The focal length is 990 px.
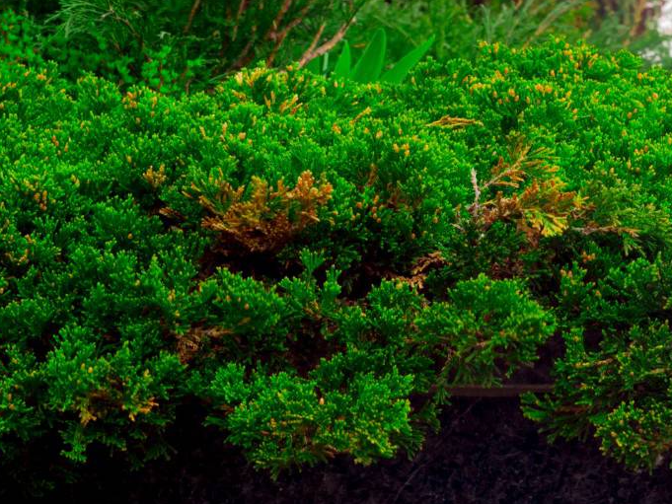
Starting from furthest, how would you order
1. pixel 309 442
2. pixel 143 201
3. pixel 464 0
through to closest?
pixel 464 0 → pixel 143 201 → pixel 309 442

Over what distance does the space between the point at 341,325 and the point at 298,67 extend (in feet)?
5.56

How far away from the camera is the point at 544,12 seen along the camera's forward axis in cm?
874

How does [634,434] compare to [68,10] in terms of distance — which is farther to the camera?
[68,10]

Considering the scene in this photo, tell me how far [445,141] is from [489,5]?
226 inches

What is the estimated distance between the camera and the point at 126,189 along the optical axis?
12.4 feet

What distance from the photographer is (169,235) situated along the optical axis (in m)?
3.54

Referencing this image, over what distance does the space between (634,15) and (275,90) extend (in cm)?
703

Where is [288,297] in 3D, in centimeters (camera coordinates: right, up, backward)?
(-16, -16, -339)

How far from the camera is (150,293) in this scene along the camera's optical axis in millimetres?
3290

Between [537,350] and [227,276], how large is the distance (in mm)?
1570

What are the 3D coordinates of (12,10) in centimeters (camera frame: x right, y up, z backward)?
(-167, 124, -507)

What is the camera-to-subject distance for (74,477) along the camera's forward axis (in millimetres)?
3463

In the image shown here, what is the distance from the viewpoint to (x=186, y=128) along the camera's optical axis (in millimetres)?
3826

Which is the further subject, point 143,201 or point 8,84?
point 8,84

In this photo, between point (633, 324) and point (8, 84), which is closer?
point (633, 324)

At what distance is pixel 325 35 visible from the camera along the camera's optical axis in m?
5.69

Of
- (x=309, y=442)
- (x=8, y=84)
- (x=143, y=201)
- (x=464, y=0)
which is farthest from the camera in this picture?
(x=464, y=0)

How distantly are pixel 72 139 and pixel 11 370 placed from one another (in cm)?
121

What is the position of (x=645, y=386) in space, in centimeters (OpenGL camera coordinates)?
(108, -47, -350)

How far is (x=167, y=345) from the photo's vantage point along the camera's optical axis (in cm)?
337

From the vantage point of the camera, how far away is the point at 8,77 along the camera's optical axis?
14.7ft

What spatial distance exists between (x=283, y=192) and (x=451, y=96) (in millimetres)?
1439
